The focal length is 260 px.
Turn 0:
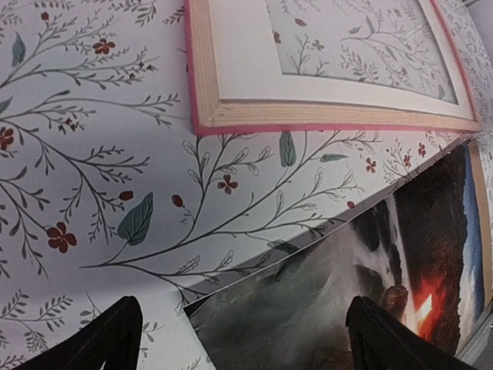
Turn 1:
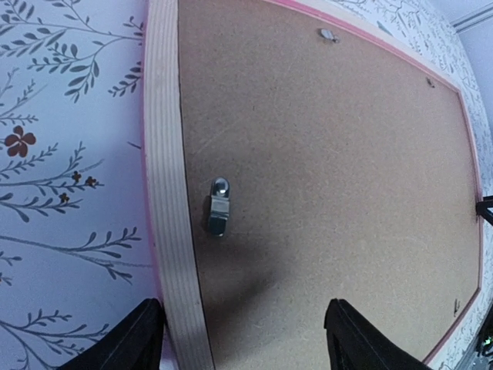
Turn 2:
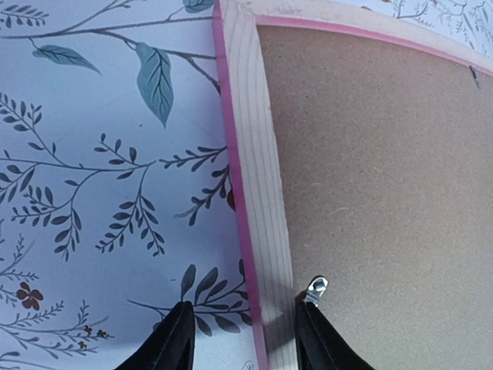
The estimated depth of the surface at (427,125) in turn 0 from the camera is 8.7 inches.
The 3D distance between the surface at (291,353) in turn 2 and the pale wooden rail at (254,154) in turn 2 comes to 3.5 inches.
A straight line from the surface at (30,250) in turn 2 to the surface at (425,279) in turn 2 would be 8.1 inches long.
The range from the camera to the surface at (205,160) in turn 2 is 4.2 inches.
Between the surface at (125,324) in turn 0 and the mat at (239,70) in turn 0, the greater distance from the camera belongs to the mat at (239,70) in turn 0.
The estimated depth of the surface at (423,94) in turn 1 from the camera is 8.9 inches.
